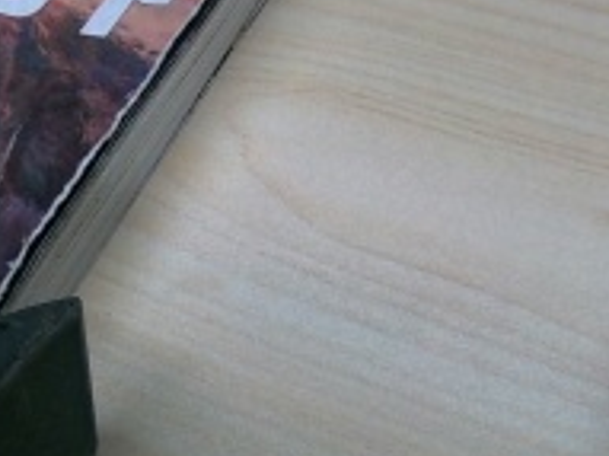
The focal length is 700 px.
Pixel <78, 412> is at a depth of 82 mm.
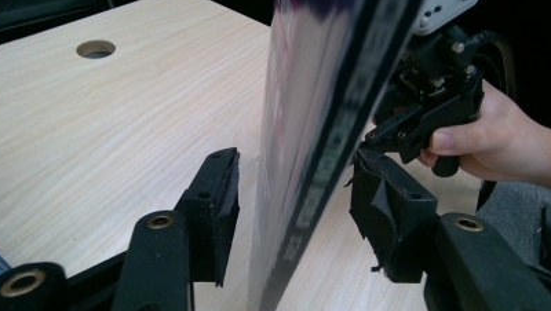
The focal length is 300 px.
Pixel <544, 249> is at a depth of 1114 mm.
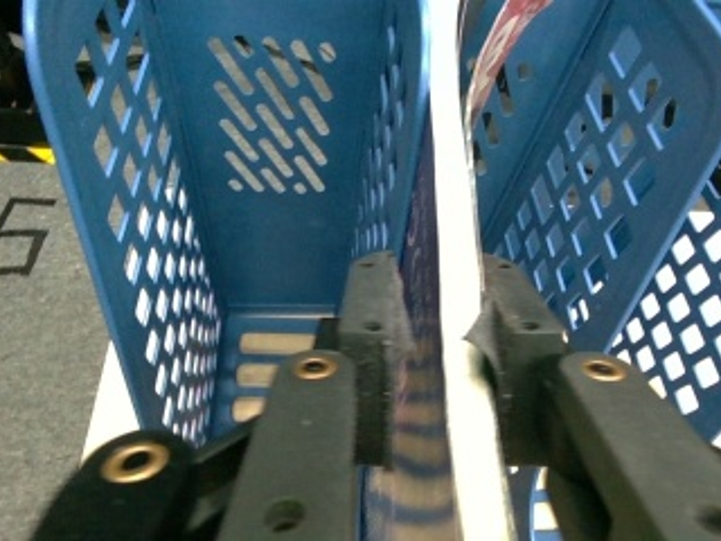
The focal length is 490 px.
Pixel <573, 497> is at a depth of 65 mm.
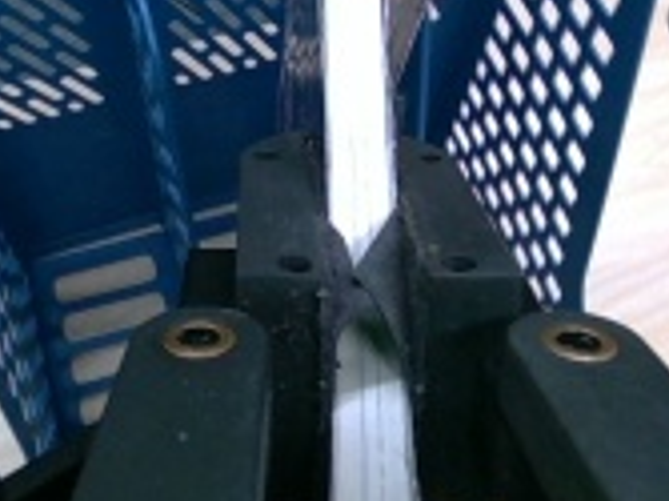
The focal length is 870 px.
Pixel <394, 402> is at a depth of 83 mm.
